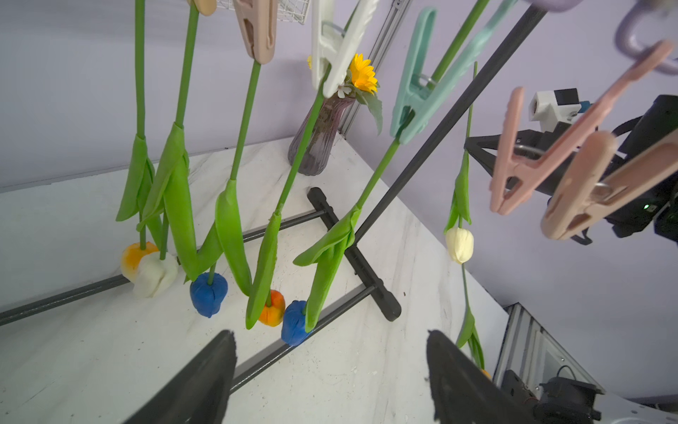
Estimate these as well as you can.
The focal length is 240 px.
claw tip to the hanging flowers at pixel (226, 221) distance	158 millimeters.
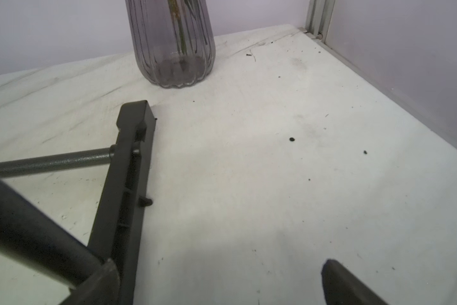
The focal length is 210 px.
claw tip to the purple vase at pixel (170, 29) distance	231 millimeters.
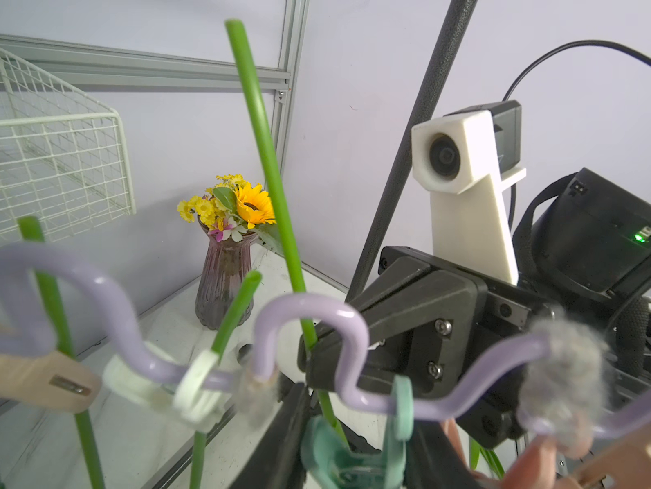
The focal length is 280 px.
claw tip to the mint clothespin at pixel (353, 460) distance	17 millimeters.
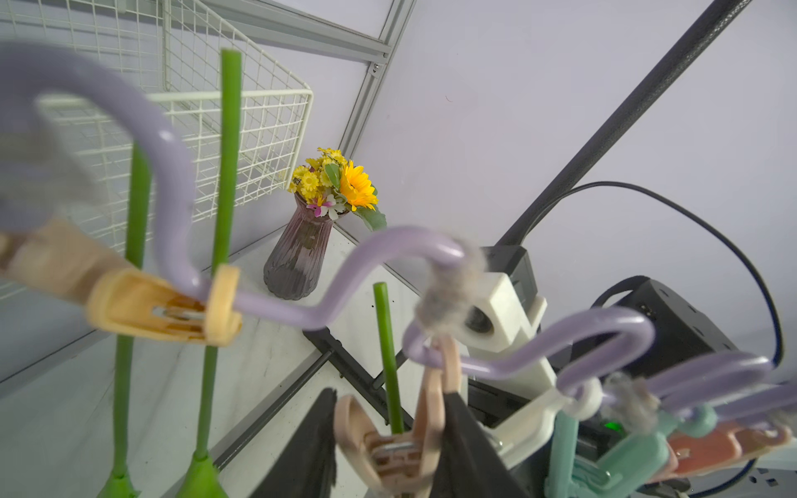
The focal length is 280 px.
claw tip to the pink clothespin at pixel (388, 448) distance	13 millimeters.
